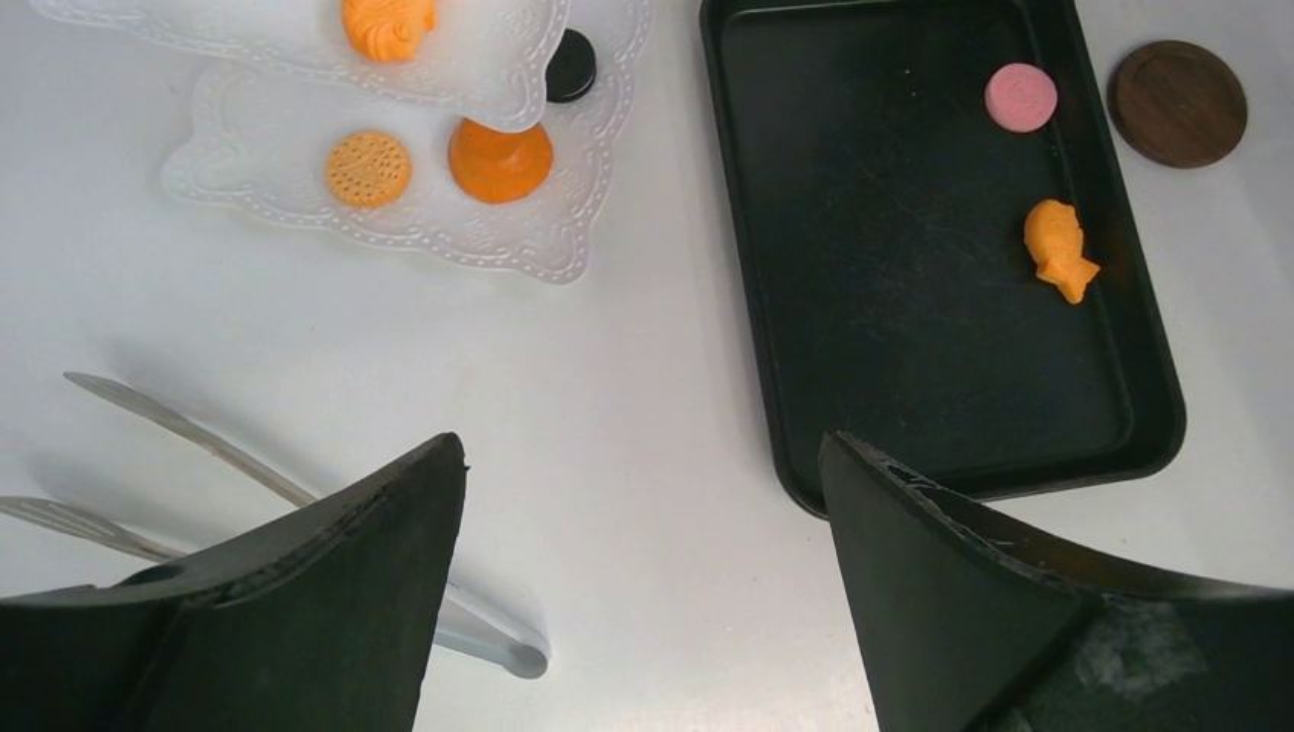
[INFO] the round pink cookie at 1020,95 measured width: 4.6 cm
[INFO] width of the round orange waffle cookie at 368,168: 4.8 cm
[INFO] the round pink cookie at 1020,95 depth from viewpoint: 41.9 cm
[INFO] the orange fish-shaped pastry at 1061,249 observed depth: 39.2 cm
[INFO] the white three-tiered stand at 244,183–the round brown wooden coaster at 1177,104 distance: 59.1 cm
